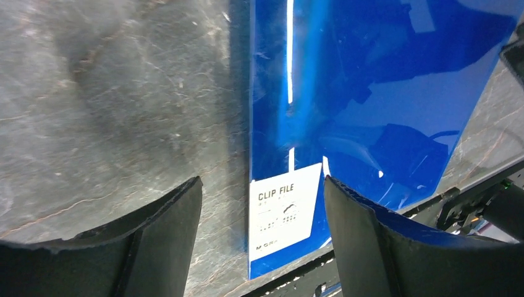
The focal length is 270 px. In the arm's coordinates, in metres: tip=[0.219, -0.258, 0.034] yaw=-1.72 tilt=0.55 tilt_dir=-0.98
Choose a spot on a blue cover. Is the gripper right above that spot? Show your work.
Blue cover: at (372, 68)
Going straight down, the gripper lands at: (249, 164)
Offset right in the picture ≈ 0.092 m
Offset up in the picture ≈ 0.049 m
Picture right, in the arm's axes = (cos(yaw), sin(yaw)) = (cos(-1.72), sin(-1.72)) = (-0.149, -0.989)
Picture up, in the arm's axes = (-sin(yaw), cos(yaw)) = (0.989, -0.149)
Move = offset right × picture right + offset up × picture up = 0.092 × (-0.149, -0.989) + 0.049 × (0.989, -0.149) = (0.035, -0.098) m
New position = tip + move = (0.219, -0.258) + (0.035, -0.098) = (0.254, -0.356) m
Length of the move = √(0.035² + (-0.098)²) = 0.104 m
Lined up (within 0.02 m)? 0.104 ≥ 0.02, so no
